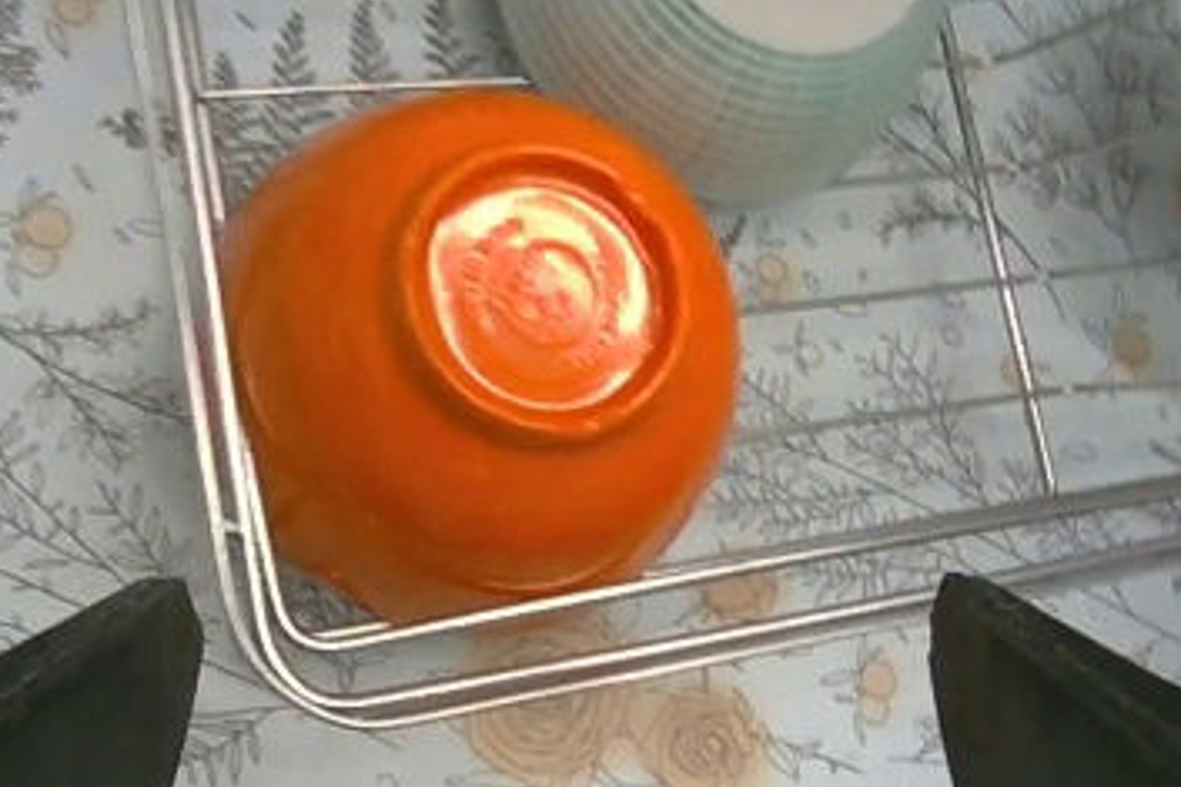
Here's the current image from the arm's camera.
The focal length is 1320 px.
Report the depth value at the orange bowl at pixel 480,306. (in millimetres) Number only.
231
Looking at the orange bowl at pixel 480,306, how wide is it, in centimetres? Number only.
9.4
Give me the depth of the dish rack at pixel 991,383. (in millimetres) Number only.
363
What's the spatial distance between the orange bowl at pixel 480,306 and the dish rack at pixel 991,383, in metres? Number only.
0.187
